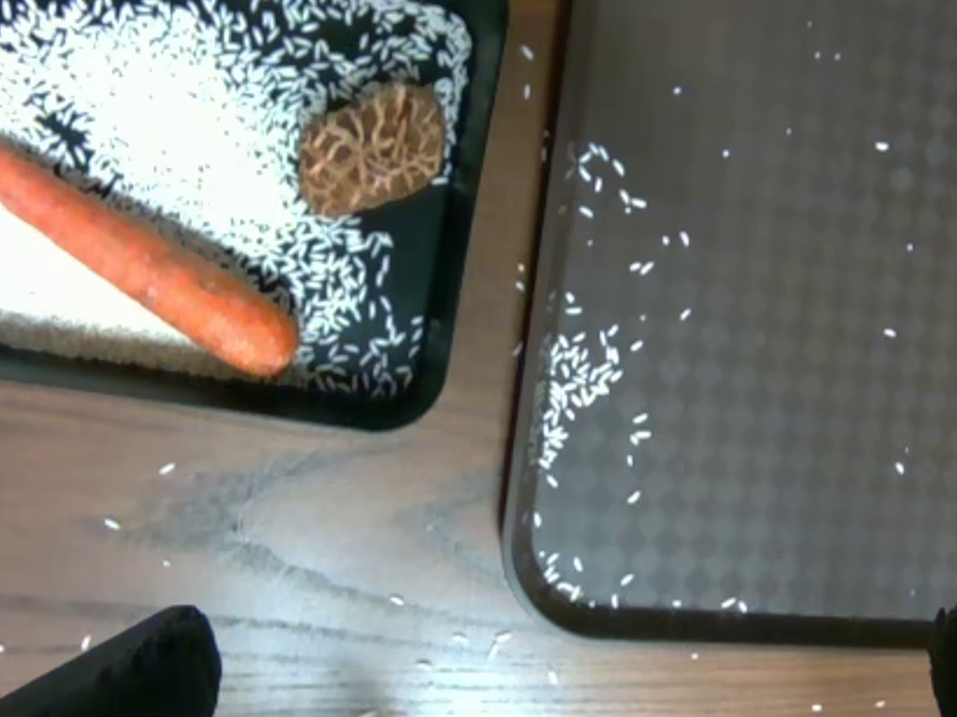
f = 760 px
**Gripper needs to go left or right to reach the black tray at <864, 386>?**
Right for the black tray at <864, 386>.

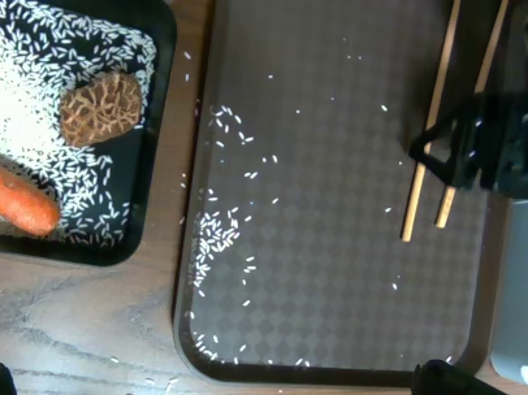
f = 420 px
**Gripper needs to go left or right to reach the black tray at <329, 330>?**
Right for the black tray at <329, 330>.

